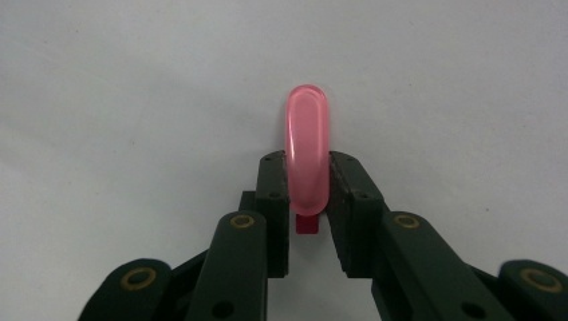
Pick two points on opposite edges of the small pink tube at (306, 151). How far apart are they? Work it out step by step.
Real size ≈ 1.3 cm
Opposite edges: (286, 151), (328, 151)
Apparent size = 328 − 286 = 42 px
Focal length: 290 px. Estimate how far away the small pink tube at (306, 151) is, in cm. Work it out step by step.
Depth = focal length × real size / apparent size = 290 × 1.3 / 42 = 9.0 cm
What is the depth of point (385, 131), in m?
0.107
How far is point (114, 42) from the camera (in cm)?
10.8
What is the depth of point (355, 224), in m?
0.073
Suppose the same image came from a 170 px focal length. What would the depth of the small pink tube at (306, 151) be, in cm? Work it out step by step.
Depth = focal length × real size / apparent size = 170 × 1.3 / 42 = 5.3 cm
